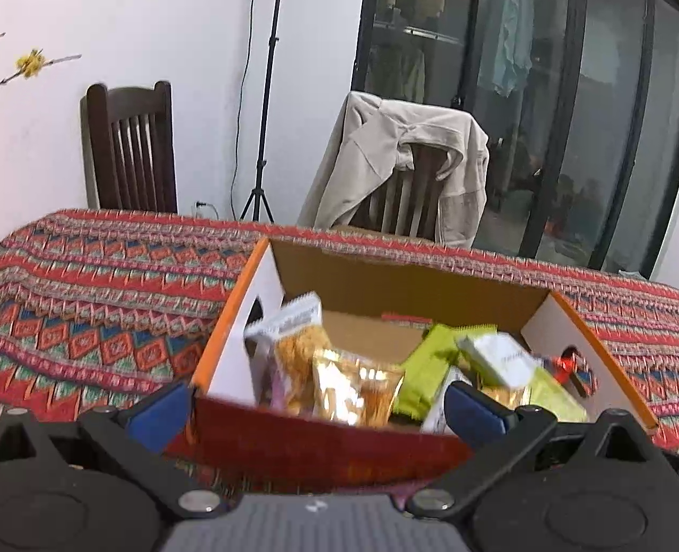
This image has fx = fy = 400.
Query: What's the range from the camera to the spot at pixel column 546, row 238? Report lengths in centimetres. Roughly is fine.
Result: 225 cm
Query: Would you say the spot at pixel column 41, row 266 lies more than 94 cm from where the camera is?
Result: no
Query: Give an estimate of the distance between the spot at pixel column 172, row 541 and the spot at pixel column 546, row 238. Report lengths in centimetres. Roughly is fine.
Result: 259 cm
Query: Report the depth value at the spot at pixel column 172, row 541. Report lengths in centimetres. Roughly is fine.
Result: 5 cm
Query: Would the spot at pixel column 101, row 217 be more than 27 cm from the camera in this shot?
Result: yes
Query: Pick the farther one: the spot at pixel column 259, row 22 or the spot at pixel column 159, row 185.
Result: the spot at pixel column 259, row 22
